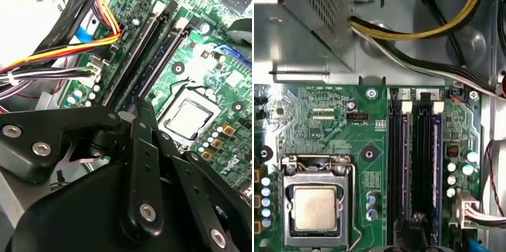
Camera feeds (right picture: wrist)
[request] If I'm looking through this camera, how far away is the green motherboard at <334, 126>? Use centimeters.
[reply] Approximately 20.7 cm
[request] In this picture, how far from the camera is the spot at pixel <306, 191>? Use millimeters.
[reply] Approximately 204 mm
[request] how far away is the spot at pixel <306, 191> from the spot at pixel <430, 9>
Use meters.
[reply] Approximately 0.159 m
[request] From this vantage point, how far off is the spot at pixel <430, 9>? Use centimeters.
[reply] Approximately 20.9 cm
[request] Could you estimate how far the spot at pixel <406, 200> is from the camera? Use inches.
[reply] Approximately 8.1 in
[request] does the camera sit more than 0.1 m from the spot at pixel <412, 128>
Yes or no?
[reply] Yes
